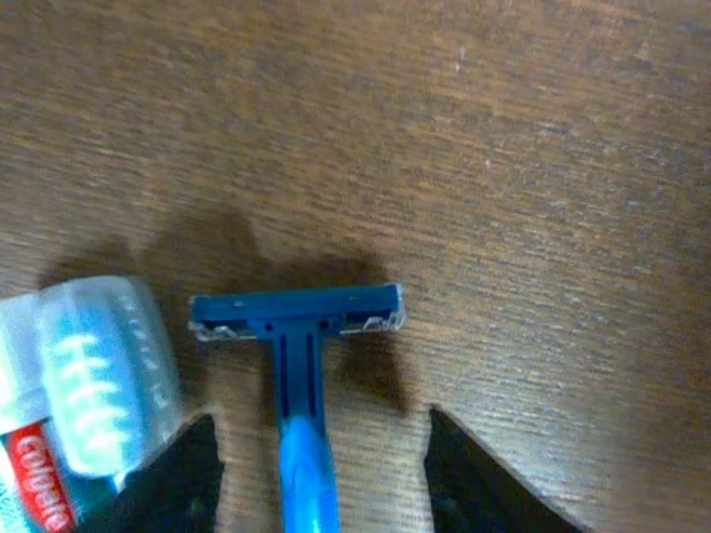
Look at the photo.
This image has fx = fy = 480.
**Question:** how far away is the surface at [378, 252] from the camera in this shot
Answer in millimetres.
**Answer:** roughly 106 millimetres

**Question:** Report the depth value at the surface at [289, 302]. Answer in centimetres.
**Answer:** roughly 9.2 centimetres

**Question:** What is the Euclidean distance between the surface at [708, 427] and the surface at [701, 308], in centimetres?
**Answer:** roughly 2.8 centimetres

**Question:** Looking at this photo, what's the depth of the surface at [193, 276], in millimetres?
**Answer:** roughly 104 millimetres

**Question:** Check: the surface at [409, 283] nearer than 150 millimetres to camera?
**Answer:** yes

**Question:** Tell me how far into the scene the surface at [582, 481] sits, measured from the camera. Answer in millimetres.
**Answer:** roughly 114 millimetres

